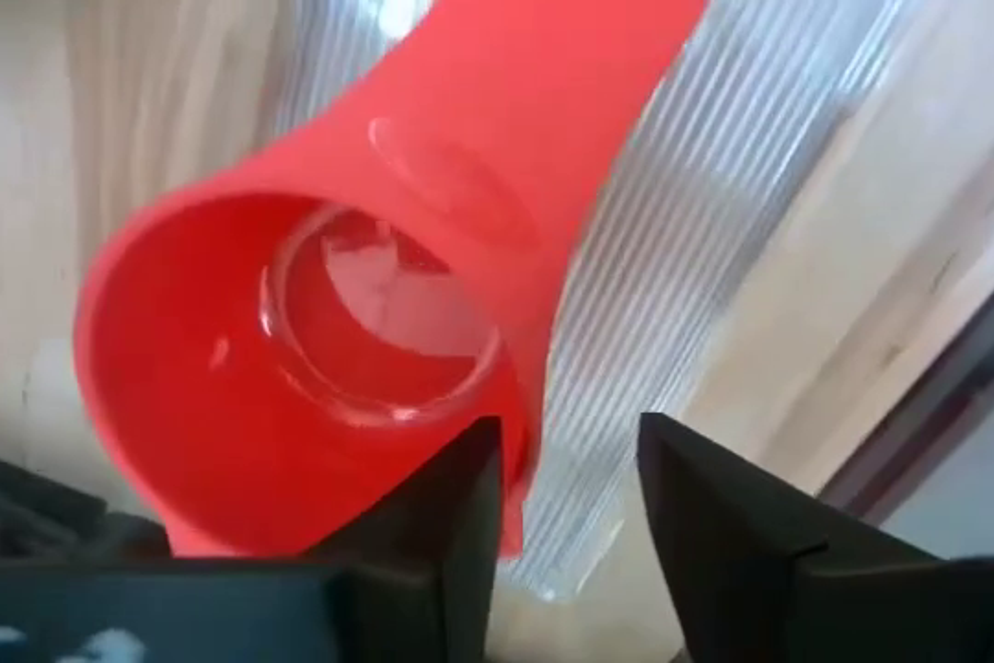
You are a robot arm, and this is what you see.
Q1. distance from camera to the red cup (m)?
A1. 0.149

Q2. What is the two-direction offset between the gripper axis and the red cup (m)?
A2. left by 0.059 / up by 0.012

